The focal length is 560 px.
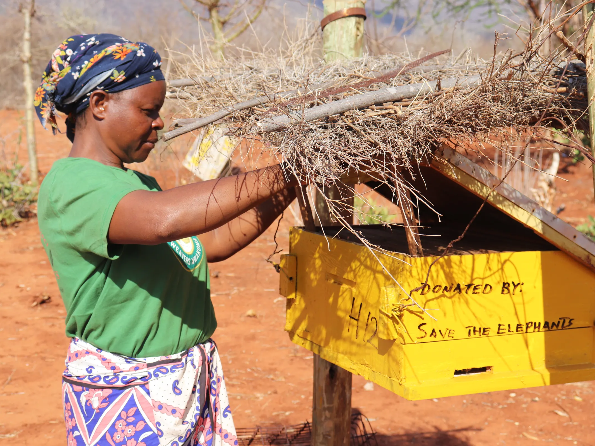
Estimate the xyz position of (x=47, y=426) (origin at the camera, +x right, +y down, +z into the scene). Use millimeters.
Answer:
(-1725, 1403, 3815)

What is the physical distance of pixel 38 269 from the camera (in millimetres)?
6831

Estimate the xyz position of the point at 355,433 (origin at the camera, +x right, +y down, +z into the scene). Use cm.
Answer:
(38, 137, 362)

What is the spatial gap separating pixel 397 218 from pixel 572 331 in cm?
384

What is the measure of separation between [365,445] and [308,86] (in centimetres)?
257

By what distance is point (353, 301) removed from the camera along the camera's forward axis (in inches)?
76.5

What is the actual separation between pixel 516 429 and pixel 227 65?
3173 mm

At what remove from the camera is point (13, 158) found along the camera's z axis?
32.0 feet

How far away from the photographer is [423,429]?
390 centimetres

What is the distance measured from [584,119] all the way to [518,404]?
125 inches

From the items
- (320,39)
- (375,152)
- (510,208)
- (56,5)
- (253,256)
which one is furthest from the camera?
(56,5)

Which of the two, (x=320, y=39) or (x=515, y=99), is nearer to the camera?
(x=515, y=99)

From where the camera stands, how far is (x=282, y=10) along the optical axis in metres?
2.55

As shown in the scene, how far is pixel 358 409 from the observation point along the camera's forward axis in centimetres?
399

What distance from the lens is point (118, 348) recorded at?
5.55ft

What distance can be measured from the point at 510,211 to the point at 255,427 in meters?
2.66

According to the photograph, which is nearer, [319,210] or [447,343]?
[447,343]

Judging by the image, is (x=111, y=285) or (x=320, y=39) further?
(x=320, y=39)

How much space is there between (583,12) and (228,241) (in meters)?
1.41

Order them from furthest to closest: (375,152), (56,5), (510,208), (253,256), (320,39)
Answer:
(56,5) > (253,256) > (320,39) > (510,208) > (375,152)

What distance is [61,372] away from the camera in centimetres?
462

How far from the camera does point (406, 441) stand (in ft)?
12.2

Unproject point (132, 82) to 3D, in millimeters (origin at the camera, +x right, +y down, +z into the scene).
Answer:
(-498, -424, 1673)
